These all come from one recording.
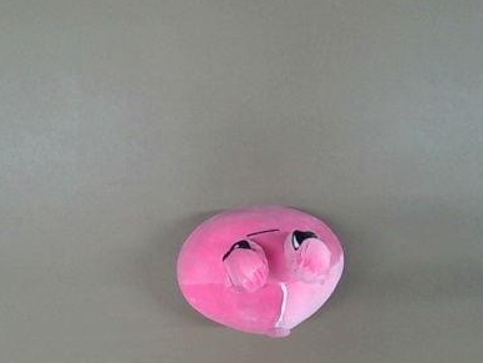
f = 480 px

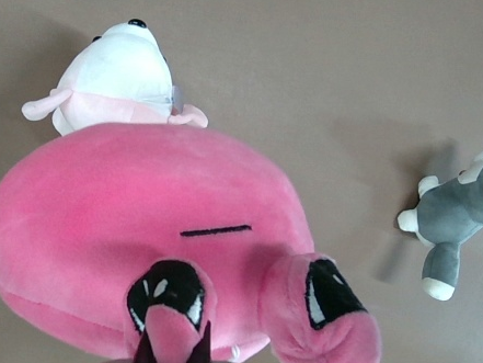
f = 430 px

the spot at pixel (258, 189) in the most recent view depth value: 21.0 cm
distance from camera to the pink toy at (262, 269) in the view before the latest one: 47.3 cm
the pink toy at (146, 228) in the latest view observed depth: 18.3 cm
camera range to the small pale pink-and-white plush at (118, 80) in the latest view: 35.2 cm
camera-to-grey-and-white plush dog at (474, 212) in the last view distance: 69.7 cm
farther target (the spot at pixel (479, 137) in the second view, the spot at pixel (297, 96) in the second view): The spot at pixel (479, 137) in the second view
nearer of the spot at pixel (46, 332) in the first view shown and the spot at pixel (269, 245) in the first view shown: The spot at pixel (269, 245) in the first view shown
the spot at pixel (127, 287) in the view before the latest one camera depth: 62.3 cm
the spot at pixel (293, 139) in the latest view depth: 63.8 cm
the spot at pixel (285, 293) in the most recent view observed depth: 17.9 cm
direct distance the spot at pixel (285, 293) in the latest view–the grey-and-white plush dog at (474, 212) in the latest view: 62.4 cm
